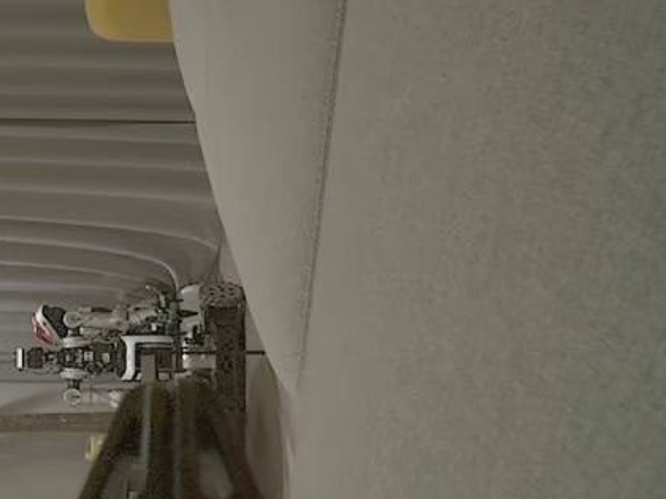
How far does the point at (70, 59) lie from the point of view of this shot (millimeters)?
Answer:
The camera is 3771 millimeters from the point at (70, 59).
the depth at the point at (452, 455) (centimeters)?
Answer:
28.8 centimeters.
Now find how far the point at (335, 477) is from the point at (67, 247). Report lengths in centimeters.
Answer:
400.7 centimeters
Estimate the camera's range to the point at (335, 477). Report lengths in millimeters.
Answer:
It's about 428 millimeters away.
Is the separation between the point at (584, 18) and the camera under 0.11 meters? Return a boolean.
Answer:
false
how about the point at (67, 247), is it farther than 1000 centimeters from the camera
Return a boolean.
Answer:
false
